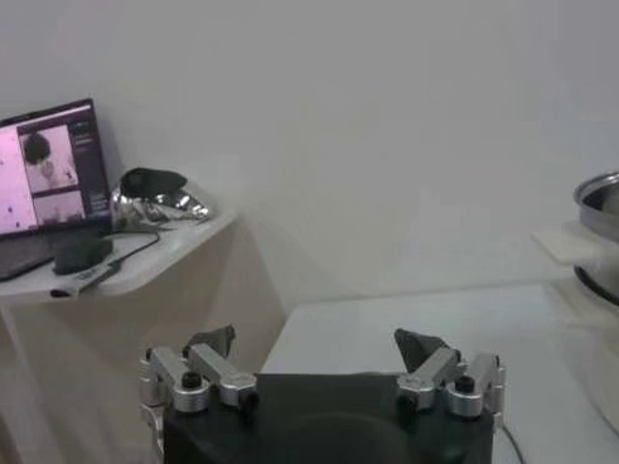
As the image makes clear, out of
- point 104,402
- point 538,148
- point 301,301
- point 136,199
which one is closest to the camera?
point 538,148

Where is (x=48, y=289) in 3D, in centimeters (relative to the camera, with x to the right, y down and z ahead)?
(-31.3, 6.9, 48.7)

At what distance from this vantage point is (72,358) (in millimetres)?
979

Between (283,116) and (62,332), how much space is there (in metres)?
0.73

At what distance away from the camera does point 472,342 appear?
1.933ft

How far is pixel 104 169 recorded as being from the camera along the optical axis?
789mm

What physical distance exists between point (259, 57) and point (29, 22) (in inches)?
18.61

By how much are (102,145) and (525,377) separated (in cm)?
82.8

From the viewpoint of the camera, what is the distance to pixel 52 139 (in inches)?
31.45

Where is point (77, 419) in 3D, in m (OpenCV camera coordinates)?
(-0.587, 0.473, 1.025)

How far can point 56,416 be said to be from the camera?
41.03 inches

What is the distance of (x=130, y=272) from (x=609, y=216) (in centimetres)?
48.7

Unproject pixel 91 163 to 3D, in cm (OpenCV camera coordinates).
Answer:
(-42.1, -13.2, 78.8)

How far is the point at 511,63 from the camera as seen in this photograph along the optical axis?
646mm

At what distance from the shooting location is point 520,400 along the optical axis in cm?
46.8

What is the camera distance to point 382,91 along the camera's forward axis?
694 millimetres

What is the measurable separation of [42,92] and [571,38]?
0.95 m

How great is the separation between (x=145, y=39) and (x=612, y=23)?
2.484 feet

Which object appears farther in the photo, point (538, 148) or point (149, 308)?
point (149, 308)

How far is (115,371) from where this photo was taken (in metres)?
0.96

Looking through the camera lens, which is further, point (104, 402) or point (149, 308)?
point (104, 402)

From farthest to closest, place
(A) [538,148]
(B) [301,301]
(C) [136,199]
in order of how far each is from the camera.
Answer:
(B) [301,301], (C) [136,199], (A) [538,148]
